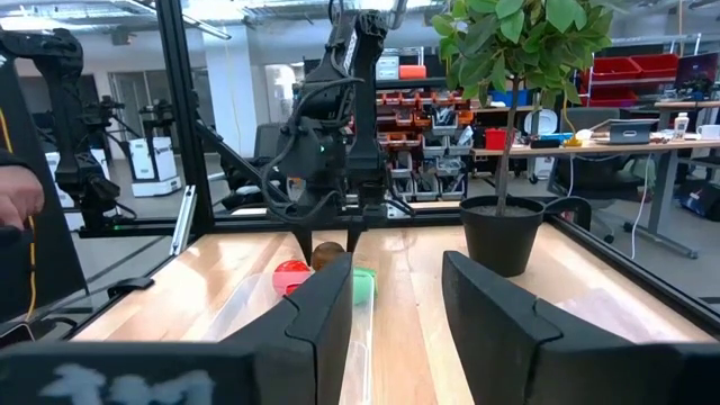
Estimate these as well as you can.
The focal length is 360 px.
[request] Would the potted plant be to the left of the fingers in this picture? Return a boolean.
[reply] false
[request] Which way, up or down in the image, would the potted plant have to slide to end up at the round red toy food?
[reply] down
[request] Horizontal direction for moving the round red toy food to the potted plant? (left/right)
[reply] right
